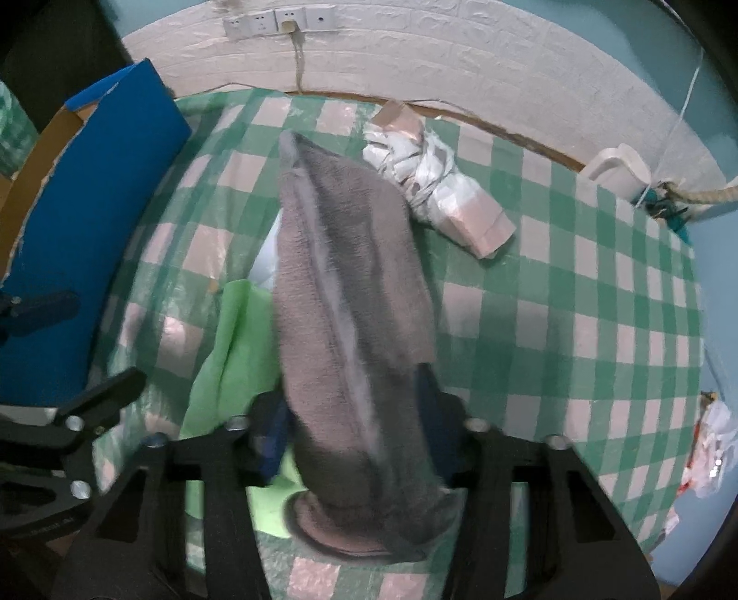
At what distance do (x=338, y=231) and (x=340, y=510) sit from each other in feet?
0.36

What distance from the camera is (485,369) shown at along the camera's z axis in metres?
0.18

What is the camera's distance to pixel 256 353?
126mm

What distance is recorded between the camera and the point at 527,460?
0.06 metres

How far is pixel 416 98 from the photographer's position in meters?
0.64

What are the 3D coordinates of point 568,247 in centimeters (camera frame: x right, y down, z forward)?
(18.1, -4.4, 19.1)

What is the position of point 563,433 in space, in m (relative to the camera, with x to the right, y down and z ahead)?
(0.160, 0.104, 0.159)

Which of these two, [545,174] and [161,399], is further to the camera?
[545,174]

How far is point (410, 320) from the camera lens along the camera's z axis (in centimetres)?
13.4

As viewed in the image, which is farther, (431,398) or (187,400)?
(187,400)

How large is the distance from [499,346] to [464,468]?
13.8 centimetres

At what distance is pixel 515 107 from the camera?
54.6 cm

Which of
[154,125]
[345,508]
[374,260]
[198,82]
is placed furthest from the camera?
[198,82]

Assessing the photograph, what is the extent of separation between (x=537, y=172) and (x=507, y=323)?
0.449 ft

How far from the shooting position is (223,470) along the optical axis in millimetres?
56

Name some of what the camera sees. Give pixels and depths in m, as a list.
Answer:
- checked table (577, 323): 0.181 m
- grey towel (346, 286): 0.102 m

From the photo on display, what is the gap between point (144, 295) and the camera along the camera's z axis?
17.2 centimetres

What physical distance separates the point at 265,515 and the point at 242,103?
351 millimetres
